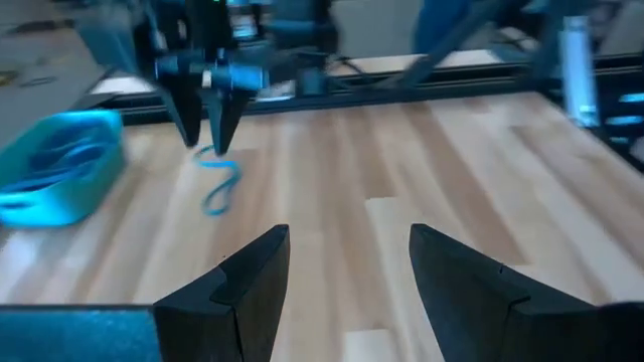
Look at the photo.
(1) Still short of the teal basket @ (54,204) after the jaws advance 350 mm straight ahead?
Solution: no
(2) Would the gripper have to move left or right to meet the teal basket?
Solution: left
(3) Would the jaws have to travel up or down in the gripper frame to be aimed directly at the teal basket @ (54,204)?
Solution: down
